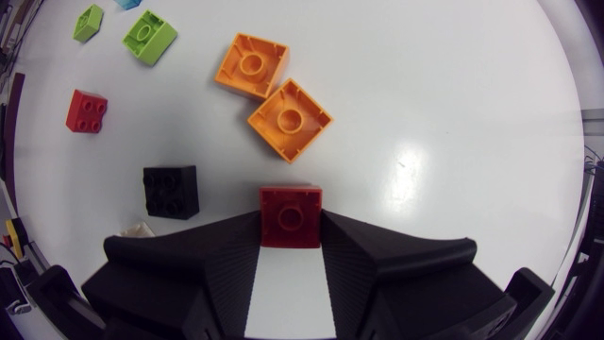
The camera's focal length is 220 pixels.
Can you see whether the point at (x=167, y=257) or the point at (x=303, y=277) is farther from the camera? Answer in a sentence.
The farther one is the point at (x=303, y=277).
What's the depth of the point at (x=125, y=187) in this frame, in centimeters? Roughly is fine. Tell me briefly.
Around 13 cm.
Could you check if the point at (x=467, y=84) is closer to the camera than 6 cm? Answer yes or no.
no
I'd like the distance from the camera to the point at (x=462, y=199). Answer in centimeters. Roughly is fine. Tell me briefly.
Approximately 13 cm.
